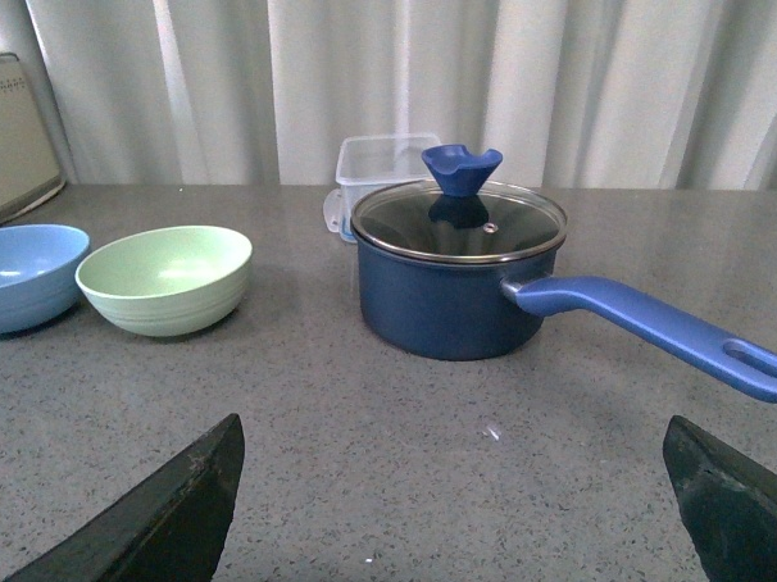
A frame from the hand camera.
(1) What lateral correction lines the TCP up with the green bowl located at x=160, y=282?
Solution: left 23.2 centimeters
(2) Along the direction of approach, how far does the green bowl lie ahead of the tips?
Solution: around 34.5 centimeters
